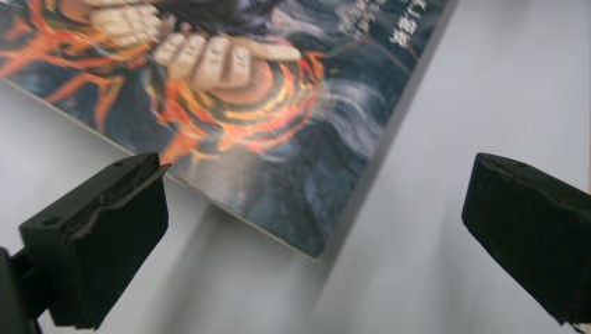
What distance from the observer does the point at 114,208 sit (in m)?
0.064

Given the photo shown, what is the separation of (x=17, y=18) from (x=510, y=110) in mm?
220

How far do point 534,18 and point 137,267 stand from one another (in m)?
0.239

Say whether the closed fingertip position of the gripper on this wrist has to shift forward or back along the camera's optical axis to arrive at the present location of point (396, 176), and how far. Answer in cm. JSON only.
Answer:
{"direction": "forward", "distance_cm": 2.2}

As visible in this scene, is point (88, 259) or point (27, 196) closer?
point (88, 259)

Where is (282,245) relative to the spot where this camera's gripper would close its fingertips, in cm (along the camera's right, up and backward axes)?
(-1.5, -2.9, -0.8)

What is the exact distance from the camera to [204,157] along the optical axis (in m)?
0.109

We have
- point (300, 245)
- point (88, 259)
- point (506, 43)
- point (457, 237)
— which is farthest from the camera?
point (506, 43)

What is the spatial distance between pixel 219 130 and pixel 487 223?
0.091 meters

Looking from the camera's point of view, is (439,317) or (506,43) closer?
(439,317)

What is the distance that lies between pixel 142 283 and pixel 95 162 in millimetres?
56

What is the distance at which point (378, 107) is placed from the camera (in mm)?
127

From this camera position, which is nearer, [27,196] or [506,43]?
[27,196]

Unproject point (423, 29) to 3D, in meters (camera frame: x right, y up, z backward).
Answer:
(0.062, 0.066, -0.145)

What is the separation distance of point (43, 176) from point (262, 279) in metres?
0.100

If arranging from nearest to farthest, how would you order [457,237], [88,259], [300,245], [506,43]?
[88,259] → [300,245] → [457,237] → [506,43]

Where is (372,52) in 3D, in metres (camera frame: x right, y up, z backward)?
(0.035, 0.051, -0.134)

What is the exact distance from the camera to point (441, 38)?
167mm

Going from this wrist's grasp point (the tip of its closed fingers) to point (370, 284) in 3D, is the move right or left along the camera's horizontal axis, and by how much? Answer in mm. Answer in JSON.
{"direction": "right", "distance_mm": 19}

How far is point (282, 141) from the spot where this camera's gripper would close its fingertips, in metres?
0.019

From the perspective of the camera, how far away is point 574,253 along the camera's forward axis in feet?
0.198

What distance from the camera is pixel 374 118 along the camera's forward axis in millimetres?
125

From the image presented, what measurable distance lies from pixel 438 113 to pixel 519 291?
0.274 ft

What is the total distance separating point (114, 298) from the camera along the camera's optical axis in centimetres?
6.4

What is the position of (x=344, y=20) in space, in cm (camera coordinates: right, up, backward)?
(2.3, 6.6, -13.6)

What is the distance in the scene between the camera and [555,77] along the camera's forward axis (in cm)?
16.3

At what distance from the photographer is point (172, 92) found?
0.374 ft
